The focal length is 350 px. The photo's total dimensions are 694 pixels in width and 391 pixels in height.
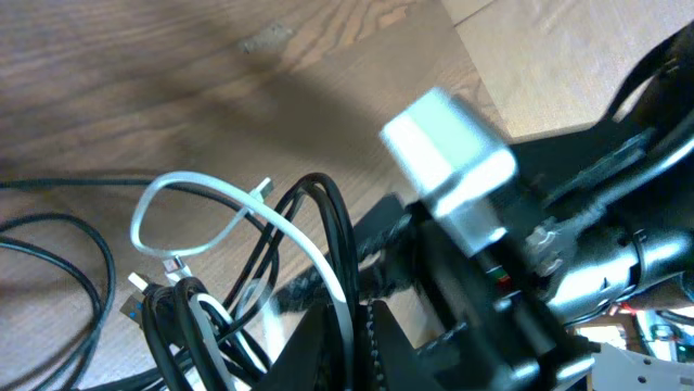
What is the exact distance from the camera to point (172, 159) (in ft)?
0.947

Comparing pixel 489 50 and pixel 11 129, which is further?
pixel 489 50

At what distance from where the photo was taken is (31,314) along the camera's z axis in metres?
0.210

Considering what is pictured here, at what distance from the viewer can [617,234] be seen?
5.74 inches

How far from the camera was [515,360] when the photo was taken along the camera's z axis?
121 millimetres

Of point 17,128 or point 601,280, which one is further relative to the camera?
point 17,128

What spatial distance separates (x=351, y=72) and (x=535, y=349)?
42.4 centimetres

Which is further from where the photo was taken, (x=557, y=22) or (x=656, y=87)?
(x=557, y=22)

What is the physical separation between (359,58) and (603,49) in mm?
467

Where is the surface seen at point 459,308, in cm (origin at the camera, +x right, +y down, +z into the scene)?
(4.1, 4.3, 13.3)

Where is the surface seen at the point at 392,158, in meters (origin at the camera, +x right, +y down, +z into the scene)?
(0.058, -0.054, 0.493)

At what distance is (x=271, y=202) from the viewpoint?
34.2cm

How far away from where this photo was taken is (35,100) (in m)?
0.235

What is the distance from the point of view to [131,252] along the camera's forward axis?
0.253 metres

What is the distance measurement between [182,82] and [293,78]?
0.128 meters

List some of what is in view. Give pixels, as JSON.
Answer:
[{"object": "black cable", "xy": [331, 201]}, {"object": "white cable", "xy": [175, 179]}]

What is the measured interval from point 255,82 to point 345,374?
1.119 ft

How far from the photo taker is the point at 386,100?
20.44 inches
